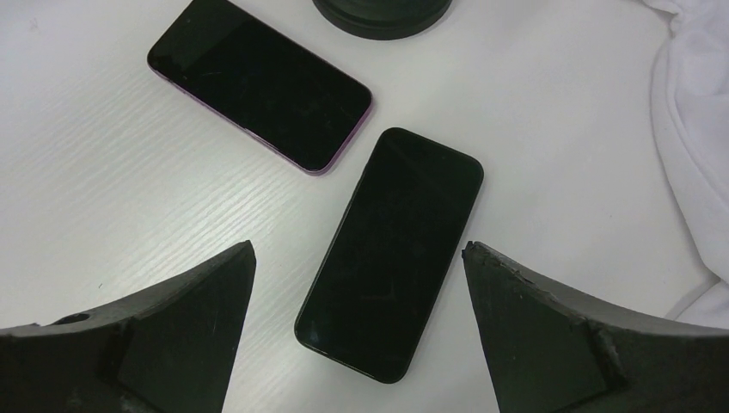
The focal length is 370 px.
The gap between the jaw tips and the phone at (376, 287) is about three inches.
The lateral offset of the white cloth at (689, 99) from the gripper fingertips is eight inches right.
In this image, the depth of the white cloth at (689, 99) is roughly nine inches.
